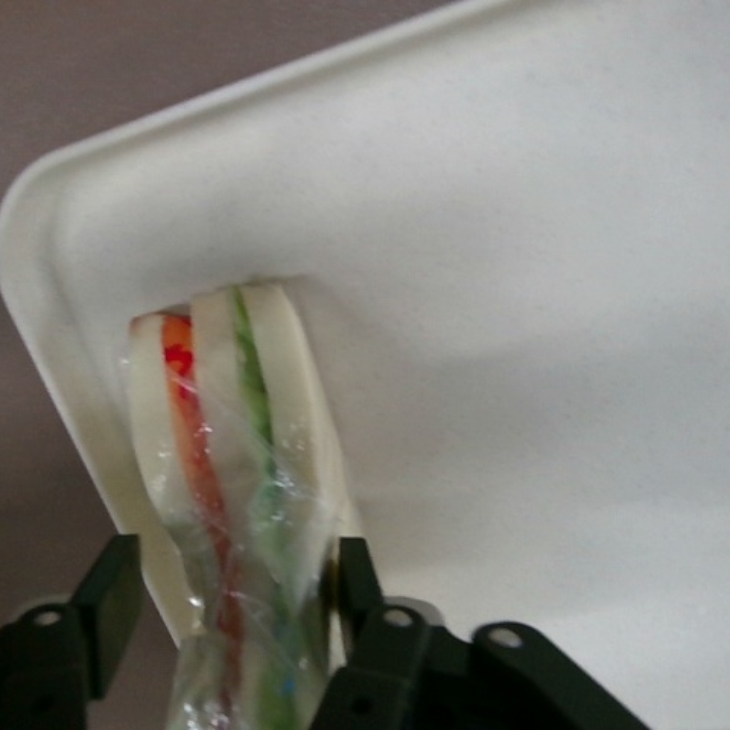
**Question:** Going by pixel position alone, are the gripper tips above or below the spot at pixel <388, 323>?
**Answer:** below

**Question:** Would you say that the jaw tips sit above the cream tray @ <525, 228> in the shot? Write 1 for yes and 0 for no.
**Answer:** 0

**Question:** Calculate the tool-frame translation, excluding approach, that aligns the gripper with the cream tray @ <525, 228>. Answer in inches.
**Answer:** 3.0 in to the right, then 3.6 in up

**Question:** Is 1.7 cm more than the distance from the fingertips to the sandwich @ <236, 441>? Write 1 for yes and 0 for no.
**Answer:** 0

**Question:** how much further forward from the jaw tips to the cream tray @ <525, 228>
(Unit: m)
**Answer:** around 0.006 m

